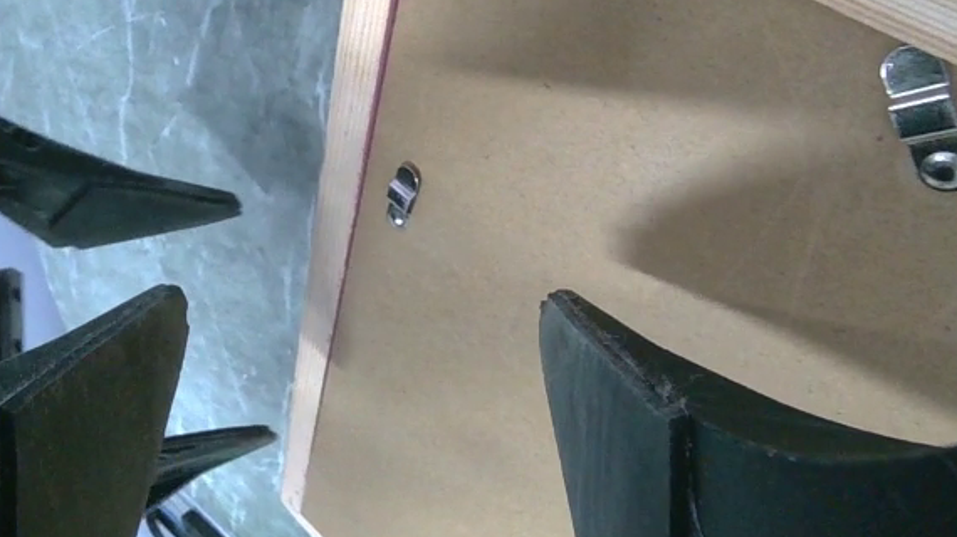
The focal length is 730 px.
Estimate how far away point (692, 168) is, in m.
0.140
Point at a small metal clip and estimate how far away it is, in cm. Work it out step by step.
Pixel: (929, 130)
Edge pixels: (905, 45), (949, 190)
Apparent size = √((949 − 905)² + (190 − 45)²) = 152 px
True size ≈ 2.3 cm
Distance from the camera = focal length × true size ÷ apparent size = 730 × 2.3 ÷ 152 = 11.0 cm
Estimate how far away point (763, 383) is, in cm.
14.8
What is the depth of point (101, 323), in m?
0.118
